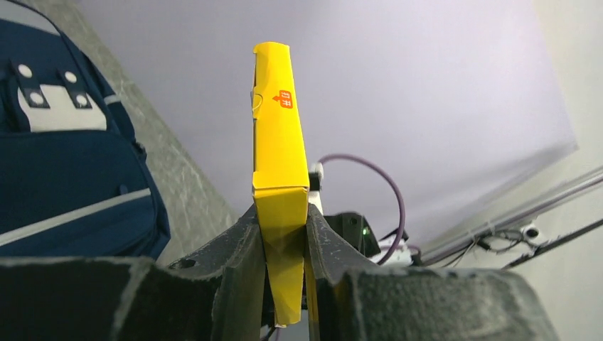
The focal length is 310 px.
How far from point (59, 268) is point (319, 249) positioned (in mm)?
63

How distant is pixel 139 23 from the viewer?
71.7cm

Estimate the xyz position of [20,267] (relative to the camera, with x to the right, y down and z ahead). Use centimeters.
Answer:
(-3.1, 1.1, 3.4)

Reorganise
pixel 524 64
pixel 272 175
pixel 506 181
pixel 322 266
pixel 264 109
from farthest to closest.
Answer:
pixel 506 181 → pixel 524 64 → pixel 264 109 → pixel 272 175 → pixel 322 266

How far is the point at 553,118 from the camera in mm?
704

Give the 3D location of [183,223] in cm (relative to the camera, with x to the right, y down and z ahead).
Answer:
(-23.8, 10.4, 62.5)

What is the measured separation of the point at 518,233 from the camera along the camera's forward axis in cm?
67.1

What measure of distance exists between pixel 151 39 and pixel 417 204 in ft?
2.535

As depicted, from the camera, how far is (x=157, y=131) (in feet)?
2.367

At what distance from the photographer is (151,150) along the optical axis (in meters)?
0.660

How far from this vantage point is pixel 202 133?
0.785 m

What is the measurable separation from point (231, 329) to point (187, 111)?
2.562ft

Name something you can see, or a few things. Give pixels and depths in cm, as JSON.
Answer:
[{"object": "bag", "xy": [64, 177], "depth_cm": 34.5}]

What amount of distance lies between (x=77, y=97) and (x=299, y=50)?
1.497 ft

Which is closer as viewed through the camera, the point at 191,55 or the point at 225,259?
the point at 225,259

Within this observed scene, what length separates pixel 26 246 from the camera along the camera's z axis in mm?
283

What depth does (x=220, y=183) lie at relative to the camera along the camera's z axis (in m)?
0.824

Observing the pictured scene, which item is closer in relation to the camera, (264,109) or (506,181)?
(264,109)
